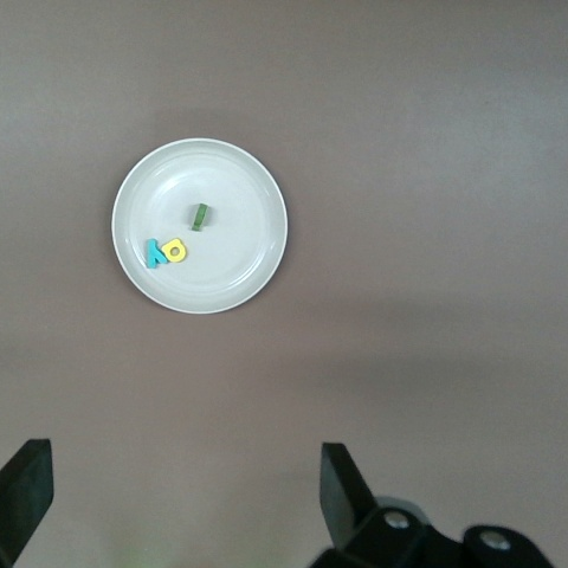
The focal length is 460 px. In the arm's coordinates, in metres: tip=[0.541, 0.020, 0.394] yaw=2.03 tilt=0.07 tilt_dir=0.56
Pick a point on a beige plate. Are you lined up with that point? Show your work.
Beige plate: at (236, 253)
Spot straight below the gripper: (206, 275)
Offset right in the picture ≈ 0.037 m
Offset up in the picture ≈ 0.027 m
Picture right, in the arm's axes = (cos(yaw), sin(yaw)) = (cos(2.03), sin(2.03)) = (-0.443, 0.896)
Picture up, in the arm's axes = (-sin(yaw), cos(yaw)) = (-0.896, -0.443)
Move = offset right · picture right + offset up · picture up = 0.037 · (-0.443, 0.896) + 0.027 · (-0.896, -0.443) = (-0.041, 0.021) m
Target = tip + move = (0.541, 0.020) + (-0.041, 0.021) = (0.500, 0.041) m
Distance to move = √((-0.041)² + 0.021²) = 0.046 m
Lined up (within 0.02 m)? 0.046 ≥ 0.02, so no
